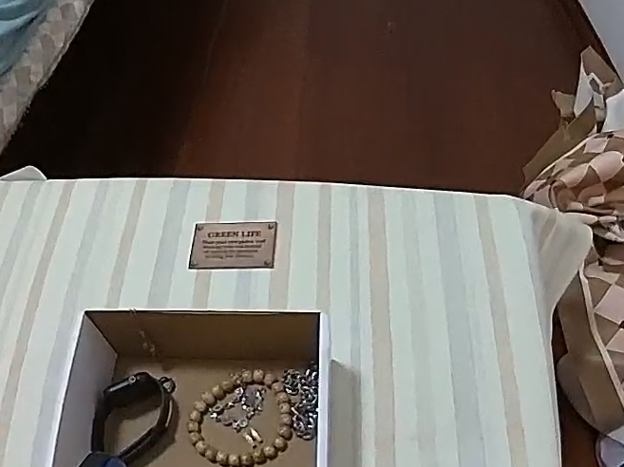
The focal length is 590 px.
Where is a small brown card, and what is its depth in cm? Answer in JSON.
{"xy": [219, 244], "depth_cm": 50.0}
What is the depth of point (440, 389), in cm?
43.5
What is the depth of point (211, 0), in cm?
150.5
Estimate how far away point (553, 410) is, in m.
0.43
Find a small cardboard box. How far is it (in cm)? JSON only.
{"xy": [193, 347], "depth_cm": 42.3}
